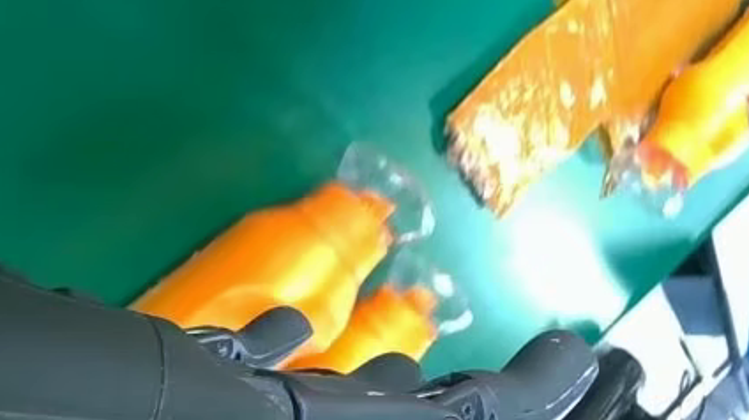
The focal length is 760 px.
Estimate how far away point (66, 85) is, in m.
0.308
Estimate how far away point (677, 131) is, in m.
0.582
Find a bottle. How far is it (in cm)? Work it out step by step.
Position in the image: (294, 256)
Endpoints: (250, 214), (341, 331)
Size in pixels = sqrt((341 - 250)^2 + (331 - 214)^2) = 148 px
True size ≈ 7.5 cm
Distance from the camera = focal length * true size / size in pixels = 760 * 7.5 / 148 = 38.5 cm
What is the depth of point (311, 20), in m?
0.369
